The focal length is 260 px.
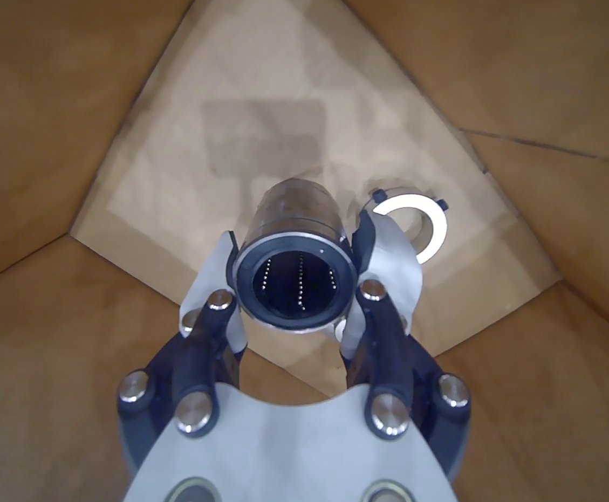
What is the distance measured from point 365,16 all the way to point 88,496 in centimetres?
24.8

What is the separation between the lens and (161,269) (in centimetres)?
18.3

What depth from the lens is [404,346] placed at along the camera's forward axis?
0.246ft

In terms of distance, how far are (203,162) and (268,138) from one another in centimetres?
4.1

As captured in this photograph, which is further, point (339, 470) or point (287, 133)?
point (287, 133)

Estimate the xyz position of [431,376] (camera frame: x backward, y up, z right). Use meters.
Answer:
(-0.077, -0.038, 0.037)

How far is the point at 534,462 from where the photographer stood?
142 millimetres

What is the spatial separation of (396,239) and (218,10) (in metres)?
0.13

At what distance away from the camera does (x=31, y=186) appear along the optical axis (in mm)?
100

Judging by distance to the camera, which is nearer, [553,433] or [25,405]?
[25,405]

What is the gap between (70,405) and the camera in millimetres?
118

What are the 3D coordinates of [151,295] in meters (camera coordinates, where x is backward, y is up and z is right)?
(-0.189, -0.033, -0.116)

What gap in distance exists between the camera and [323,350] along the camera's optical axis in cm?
22.4

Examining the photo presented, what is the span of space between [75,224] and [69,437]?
0.13m

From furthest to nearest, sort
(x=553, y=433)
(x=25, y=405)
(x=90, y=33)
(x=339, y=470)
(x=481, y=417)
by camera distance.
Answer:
(x=481, y=417) → (x=553, y=433) → (x=25, y=405) → (x=90, y=33) → (x=339, y=470)

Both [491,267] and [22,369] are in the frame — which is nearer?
[22,369]

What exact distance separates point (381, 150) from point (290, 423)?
0.435 ft

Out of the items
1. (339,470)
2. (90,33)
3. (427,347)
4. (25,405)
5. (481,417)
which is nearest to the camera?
(339,470)

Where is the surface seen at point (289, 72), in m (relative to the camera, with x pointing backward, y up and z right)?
(-0.120, 0.089, -0.008)

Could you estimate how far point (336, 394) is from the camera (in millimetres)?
257

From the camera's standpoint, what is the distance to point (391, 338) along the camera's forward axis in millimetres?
76

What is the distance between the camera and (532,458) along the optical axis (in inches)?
5.66
